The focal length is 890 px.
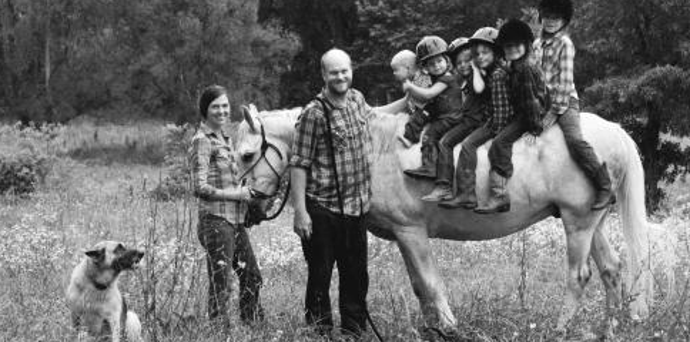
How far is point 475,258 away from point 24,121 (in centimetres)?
2899

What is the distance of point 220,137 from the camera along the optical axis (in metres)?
6.50

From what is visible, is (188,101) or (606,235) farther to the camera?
(188,101)

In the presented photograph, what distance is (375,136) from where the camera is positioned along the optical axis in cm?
675

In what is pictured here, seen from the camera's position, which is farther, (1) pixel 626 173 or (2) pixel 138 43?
(2) pixel 138 43

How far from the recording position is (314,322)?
20.6ft

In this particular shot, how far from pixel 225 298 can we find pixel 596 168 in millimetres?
3023

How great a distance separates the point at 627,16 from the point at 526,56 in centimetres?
1405

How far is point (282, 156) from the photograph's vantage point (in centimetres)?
645

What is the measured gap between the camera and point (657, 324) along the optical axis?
6424mm

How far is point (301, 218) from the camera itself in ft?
19.2

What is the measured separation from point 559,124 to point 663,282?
225 cm

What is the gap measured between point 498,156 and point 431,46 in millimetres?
953

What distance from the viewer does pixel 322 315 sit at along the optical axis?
6291 mm

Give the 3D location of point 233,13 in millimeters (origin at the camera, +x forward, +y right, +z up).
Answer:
(35703, -4483, 6312)

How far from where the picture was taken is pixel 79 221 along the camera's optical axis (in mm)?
13091

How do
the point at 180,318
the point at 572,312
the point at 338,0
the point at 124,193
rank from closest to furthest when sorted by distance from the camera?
the point at 180,318, the point at 572,312, the point at 124,193, the point at 338,0

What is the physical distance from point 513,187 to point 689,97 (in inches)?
552

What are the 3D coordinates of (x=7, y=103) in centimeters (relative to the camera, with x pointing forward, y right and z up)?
(3622, -1369, 275)

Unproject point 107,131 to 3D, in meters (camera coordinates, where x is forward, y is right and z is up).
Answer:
(39.10, -10.40, 1.72)

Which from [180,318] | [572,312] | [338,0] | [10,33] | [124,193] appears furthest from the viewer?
[338,0]

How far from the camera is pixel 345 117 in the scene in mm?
5946
